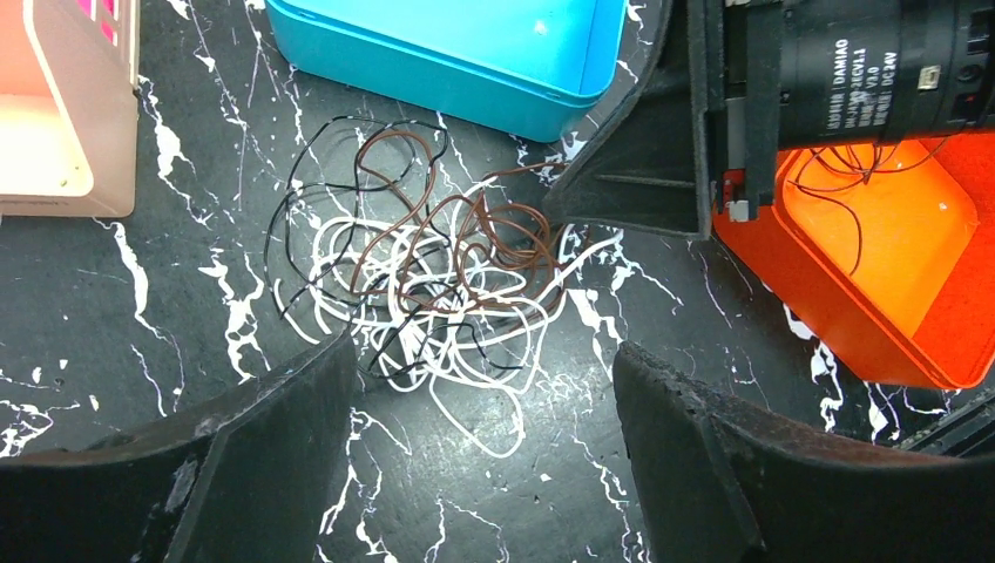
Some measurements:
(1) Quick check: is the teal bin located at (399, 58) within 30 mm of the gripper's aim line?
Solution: no
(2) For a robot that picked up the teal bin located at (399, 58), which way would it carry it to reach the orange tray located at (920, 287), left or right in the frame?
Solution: right
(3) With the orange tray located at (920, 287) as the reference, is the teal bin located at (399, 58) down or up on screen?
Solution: up
